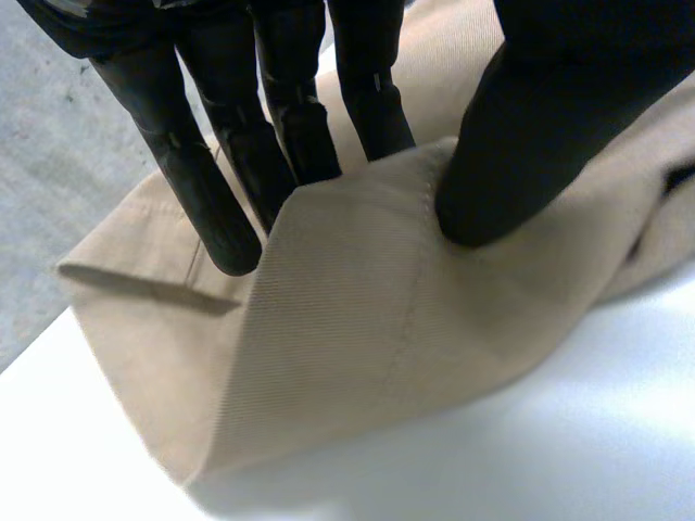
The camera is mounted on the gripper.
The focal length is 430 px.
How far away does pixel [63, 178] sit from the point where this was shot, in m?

about 0.453 m

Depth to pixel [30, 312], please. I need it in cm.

about 42.7 cm

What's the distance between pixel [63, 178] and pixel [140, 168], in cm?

about 8.4 cm

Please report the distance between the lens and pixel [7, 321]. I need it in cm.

about 41.3 cm

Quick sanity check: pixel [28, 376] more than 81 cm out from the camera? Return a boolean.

false

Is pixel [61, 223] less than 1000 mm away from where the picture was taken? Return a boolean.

true

